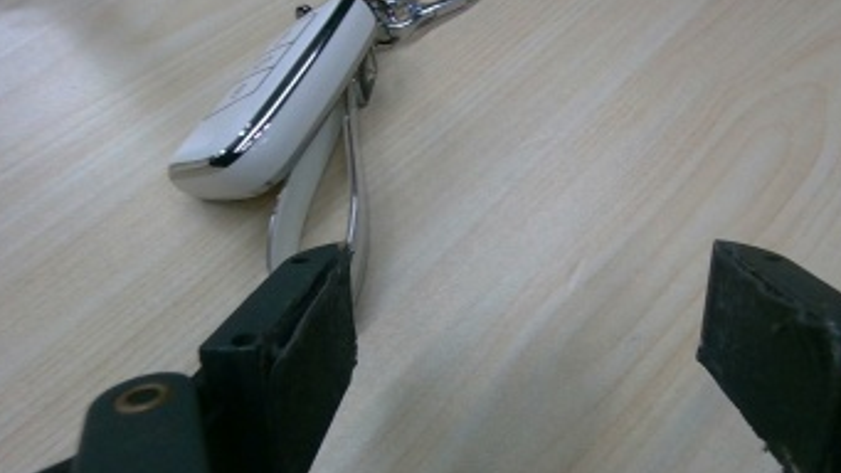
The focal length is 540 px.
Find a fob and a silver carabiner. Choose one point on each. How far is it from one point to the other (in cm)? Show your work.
Fob: at (240, 153), depth ≈ 12.8 cm
Silver carabiner: at (403, 13), depth ≈ 18.2 cm
Offset across the image ≈ 6.4 cm
Depth offset = 18.2 − 12.8 = 5.4 cm
Distance = √(offset across the image² + depth offset²) = √(6.4² + 5.4²) = 8.4 cm
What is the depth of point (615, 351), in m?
0.130
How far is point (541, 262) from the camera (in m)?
0.141
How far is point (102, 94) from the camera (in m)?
0.169
